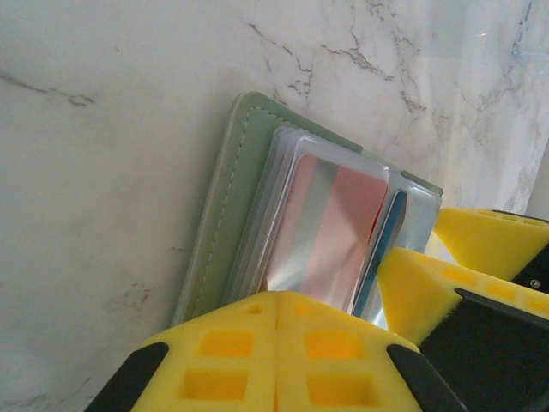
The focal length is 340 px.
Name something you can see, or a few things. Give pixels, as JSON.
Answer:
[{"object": "clear sleeve", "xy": [304, 215]}]

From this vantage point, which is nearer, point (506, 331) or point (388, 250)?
point (506, 331)

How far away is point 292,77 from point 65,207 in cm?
6.6

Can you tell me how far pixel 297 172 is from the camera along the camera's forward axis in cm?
8.6

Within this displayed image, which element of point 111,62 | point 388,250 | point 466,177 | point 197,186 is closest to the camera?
point 111,62

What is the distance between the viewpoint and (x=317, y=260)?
105mm

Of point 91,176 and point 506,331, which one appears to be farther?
point 506,331

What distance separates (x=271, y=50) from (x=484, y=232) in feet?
0.585

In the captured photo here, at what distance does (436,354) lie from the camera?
10.8cm

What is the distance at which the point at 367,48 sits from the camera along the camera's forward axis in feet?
0.380

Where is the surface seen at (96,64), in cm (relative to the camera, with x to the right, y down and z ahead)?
(-3.2, -2.5, 6.0)

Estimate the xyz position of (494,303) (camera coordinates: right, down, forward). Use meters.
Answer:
(0.067, 0.030, 0.101)

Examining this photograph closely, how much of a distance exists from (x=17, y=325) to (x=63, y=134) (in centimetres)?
3.7

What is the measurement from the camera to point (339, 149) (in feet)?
0.319

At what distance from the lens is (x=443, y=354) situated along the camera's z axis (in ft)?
0.350

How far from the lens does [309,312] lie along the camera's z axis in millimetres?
78

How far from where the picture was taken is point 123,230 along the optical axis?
7.2cm

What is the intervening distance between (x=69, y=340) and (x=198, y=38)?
0.070m
